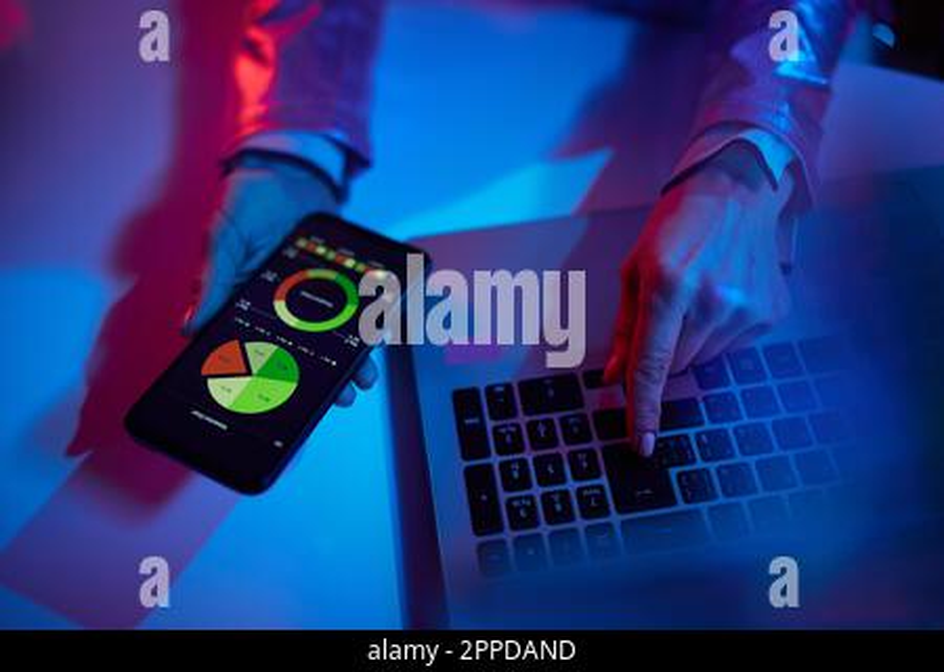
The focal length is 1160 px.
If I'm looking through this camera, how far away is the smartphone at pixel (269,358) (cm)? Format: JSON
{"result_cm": 56.0}
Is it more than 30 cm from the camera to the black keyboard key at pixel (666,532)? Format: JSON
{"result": true}
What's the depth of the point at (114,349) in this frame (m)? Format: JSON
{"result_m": 0.586}
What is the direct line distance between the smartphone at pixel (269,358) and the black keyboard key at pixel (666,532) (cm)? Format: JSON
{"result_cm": 20.4}
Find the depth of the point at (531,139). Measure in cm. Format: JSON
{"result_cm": 66.5}
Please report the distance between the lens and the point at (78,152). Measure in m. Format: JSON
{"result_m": 0.660}
